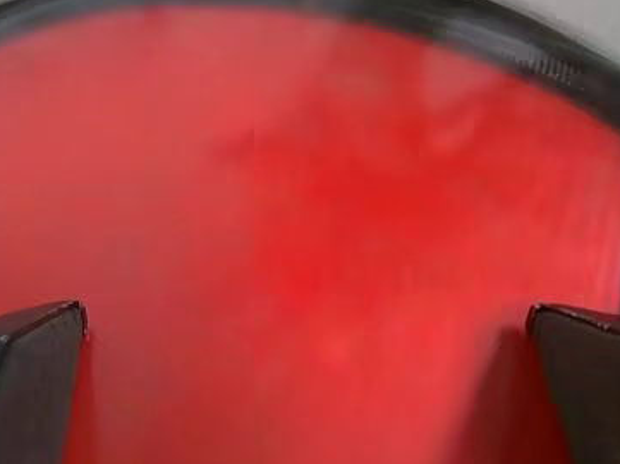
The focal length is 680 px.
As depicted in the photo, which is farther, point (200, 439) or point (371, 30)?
point (371, 30)

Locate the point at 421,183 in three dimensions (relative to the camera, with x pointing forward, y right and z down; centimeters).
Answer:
(12.7, 2.0, -0.9)

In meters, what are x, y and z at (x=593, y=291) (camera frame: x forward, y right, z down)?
(0.113, 0.046, 0.010)

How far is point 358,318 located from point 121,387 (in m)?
0.038

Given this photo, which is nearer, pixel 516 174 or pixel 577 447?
pixel 577 447

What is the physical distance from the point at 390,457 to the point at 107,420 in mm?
41

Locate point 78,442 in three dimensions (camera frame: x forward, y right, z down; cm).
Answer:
(9.3, -3.3, 3.0)

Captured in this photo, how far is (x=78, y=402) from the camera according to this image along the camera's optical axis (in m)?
0.097

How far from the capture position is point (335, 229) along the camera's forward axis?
0.120 m

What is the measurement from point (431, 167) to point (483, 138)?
13 millimetres

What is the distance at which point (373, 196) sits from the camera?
0.408 feet

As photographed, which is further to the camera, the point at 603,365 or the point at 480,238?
the point at 480,238

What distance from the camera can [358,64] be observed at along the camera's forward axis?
14.6 cm

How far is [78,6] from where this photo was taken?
6.03 inches

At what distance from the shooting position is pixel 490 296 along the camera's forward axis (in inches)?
4.43

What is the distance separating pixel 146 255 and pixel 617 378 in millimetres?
73

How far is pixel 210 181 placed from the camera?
12.5 cm

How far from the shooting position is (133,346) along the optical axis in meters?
0.103

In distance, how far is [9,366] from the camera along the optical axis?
70mm

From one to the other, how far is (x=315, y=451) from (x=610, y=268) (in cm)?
5.9

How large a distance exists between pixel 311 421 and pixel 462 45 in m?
0.091
